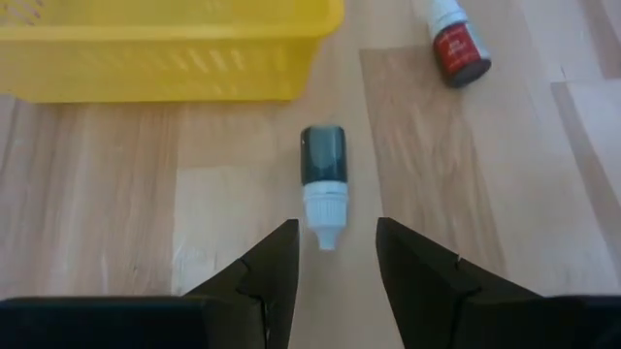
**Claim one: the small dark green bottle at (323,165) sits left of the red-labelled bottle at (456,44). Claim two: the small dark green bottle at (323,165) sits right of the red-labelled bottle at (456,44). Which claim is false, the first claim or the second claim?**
the second claim

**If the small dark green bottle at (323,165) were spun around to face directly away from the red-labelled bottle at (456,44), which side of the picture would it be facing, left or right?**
left

